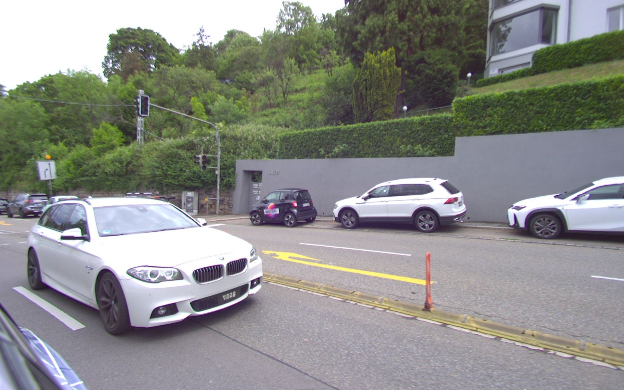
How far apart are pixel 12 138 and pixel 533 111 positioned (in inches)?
2035

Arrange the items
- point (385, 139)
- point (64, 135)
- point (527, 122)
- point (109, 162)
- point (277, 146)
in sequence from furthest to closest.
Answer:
point (64, 135), point (109, 162), point (277, 146), point (385, 139), point (527, 122)

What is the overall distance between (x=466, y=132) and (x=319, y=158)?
7038 millimetres

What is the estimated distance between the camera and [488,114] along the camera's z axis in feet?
40.1

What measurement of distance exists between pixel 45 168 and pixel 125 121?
33.3 ft

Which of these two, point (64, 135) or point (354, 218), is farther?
point (64, 135)

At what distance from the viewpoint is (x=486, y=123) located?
12.2 metres

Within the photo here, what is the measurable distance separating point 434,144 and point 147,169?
60.4 feet

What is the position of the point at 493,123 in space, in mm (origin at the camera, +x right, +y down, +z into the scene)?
(6970, -2576, 12098)

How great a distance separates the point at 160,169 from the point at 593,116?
69.7 feet

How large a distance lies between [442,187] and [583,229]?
357cm

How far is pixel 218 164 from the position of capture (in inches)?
759

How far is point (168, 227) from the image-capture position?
5.37m

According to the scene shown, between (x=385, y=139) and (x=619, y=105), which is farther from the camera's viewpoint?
(x=385, y=139)

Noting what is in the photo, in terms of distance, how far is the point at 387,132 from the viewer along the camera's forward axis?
1473 centimetres

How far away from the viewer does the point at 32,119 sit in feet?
119

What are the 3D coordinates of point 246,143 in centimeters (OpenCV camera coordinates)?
(-396, -321, 2111)

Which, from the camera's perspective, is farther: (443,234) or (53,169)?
(53,169)

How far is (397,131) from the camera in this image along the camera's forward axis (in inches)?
568

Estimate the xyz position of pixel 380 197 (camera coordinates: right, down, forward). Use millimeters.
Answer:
(2488, 128, 11063)

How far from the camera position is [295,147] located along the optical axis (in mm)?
17816

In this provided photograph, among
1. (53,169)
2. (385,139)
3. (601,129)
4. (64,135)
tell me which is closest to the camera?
(601,129)

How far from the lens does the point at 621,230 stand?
24.9 ft
